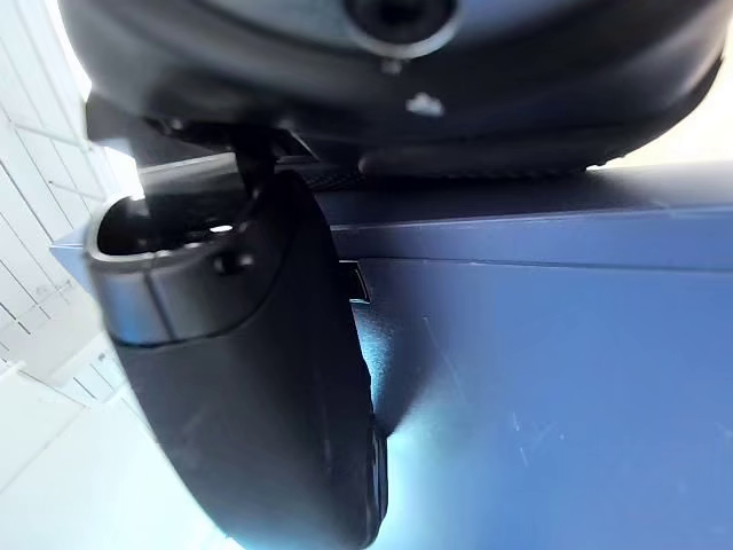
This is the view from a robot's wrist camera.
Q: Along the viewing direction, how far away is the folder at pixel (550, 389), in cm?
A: Somewhere near 8.3 centimeters.
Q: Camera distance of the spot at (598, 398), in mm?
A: The depth is 80 millimeters.
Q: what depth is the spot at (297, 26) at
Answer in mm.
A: About 40 millimeters from the camera.
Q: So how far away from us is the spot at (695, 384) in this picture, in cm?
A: The depth is 7.1 centimeters.
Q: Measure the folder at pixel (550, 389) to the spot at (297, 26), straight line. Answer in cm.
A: That's roughly 8.7 centimeters.
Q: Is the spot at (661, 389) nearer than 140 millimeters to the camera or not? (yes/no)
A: yes
